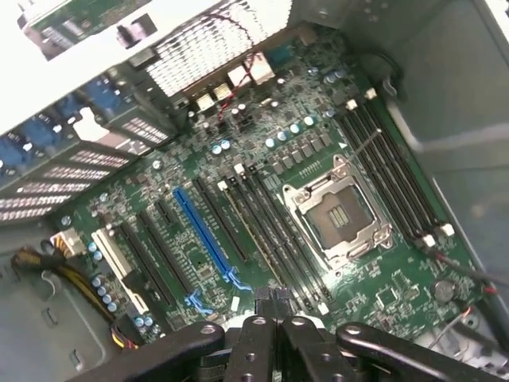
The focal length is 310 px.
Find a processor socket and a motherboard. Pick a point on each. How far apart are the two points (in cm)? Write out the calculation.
Processor socket: at (336, 210), depth ≈ 29.6 cm
Motherboard: at (290, 186), depth ≈ 29.4 cm
Gap in the image plane ≈ 4.9 cm
Depth gap = 29.6 - 29.4 = 0.2 cm
Distance = sqrt(gap in the image plane^2 + depth gap^2) = sqrt(4.9^2 + 0.2^2) = 4.9 cm
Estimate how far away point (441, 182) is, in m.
0.283
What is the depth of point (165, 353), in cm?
8.6
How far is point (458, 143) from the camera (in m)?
0.236
